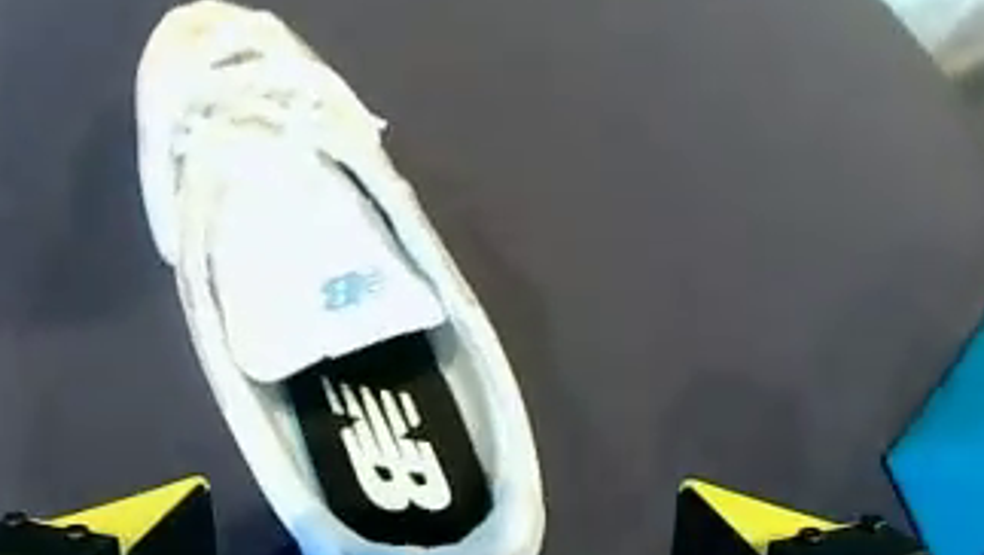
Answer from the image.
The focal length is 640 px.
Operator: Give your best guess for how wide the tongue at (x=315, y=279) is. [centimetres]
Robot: 5.6 cm
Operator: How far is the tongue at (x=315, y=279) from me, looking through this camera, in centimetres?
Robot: 18.8 cm
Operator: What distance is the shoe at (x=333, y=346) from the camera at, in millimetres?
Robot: 179 mm
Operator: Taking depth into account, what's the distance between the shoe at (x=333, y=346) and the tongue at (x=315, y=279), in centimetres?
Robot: 2.2 cm
